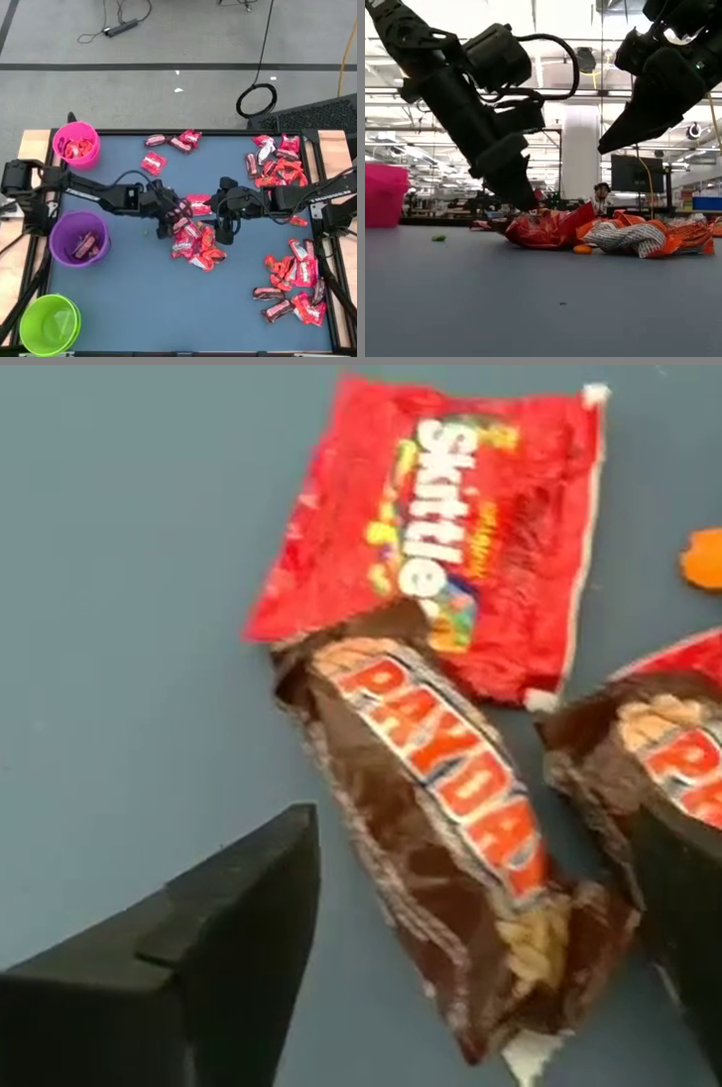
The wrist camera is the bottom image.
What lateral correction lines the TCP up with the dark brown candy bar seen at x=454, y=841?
Left 0.4 centimeters.

